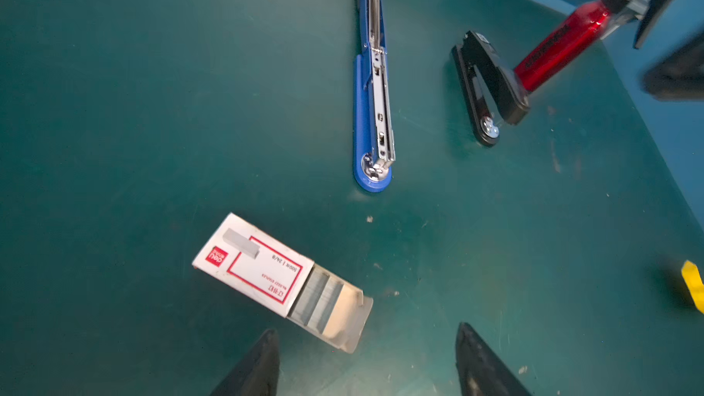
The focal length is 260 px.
If this photo were rotated a full 360 degrees, would the staples end up to the left or right of the blue stapler? -> left
For someone standing across from the camera and looking straight back at it, is the staples to the left or right of the blue stapler? -> right
In a top-to-bottom list of what's in the photo, would the blue stapler be placed after the staples? -> no
